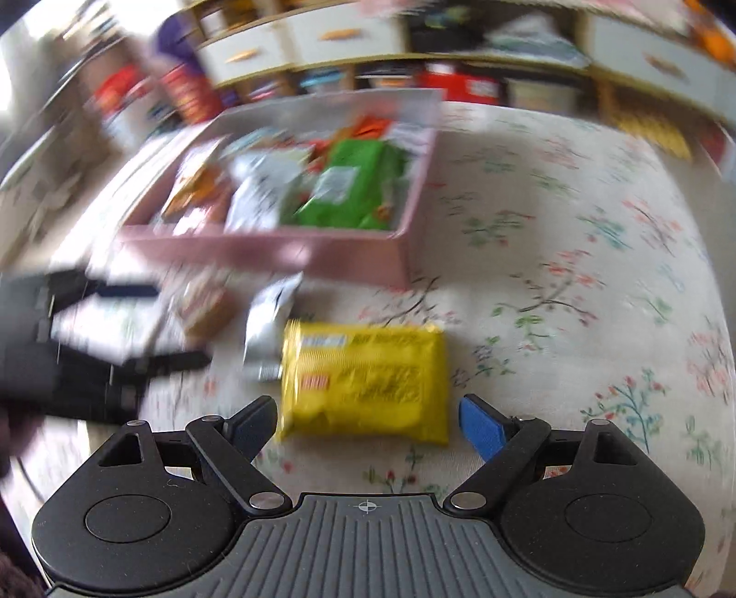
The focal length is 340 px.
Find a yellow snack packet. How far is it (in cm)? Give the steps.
Position in the image: (348, 381)
Edge pixels: (282, 380), (447, 384)
Apparent span = √((447 − 282)² + (384 − 380)²) = 165 px
True span ≈ 7.7 cm
Depth = focal length × true span ÷ apparent span = 340 × 7.7 ÷ 165 = 15.9 cm
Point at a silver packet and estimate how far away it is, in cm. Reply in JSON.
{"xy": [272, 306], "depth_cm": 18.9}
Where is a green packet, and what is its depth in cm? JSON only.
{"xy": [353, 192], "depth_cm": 18.6}
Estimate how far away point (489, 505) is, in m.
0.054
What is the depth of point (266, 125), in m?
0.325
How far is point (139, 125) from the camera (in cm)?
128.0
